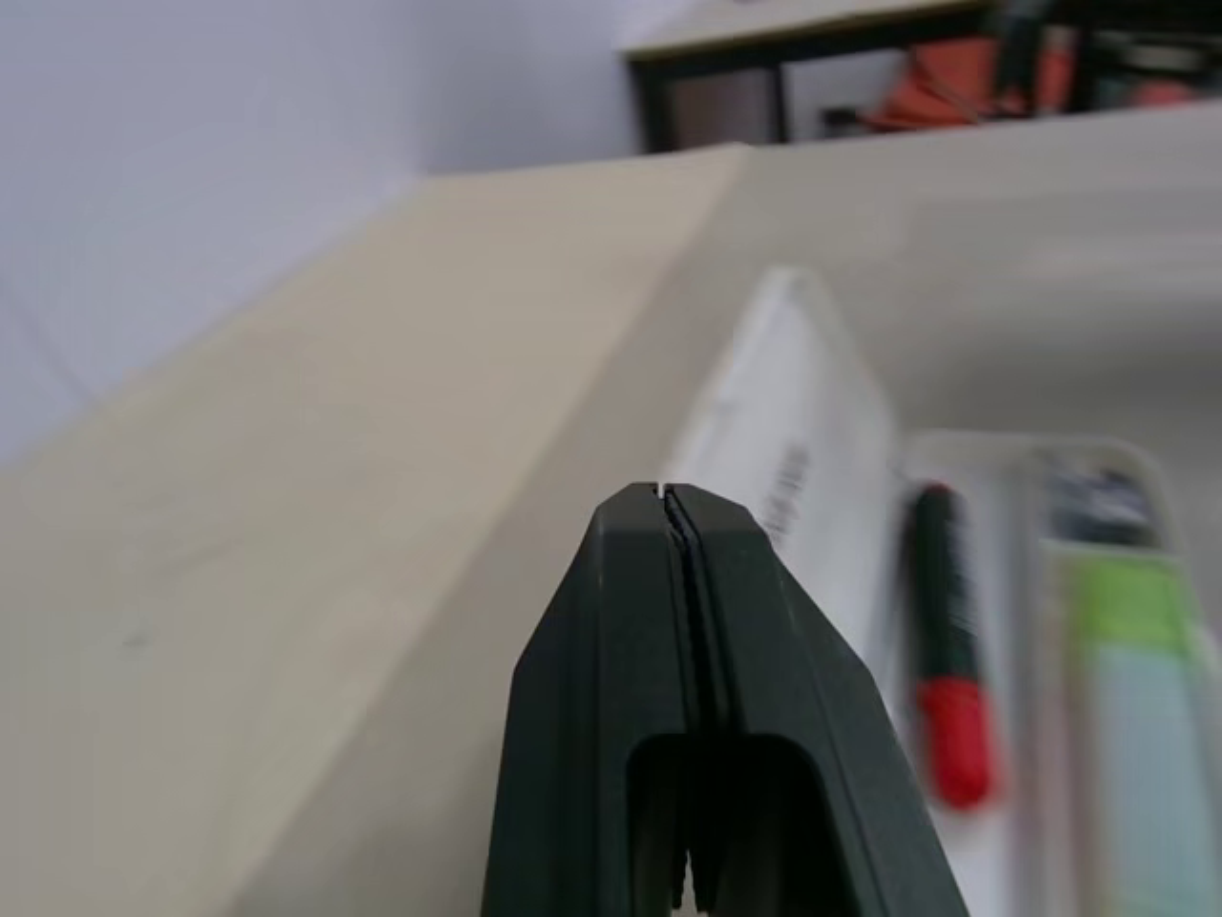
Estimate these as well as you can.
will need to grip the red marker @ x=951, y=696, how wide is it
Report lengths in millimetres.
Just about 17 mm.

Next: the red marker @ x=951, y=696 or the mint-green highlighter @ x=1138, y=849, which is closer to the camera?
It looks like the mint-green highlighter is nearer.

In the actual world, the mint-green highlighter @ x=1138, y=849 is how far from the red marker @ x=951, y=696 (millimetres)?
approx 52 mm

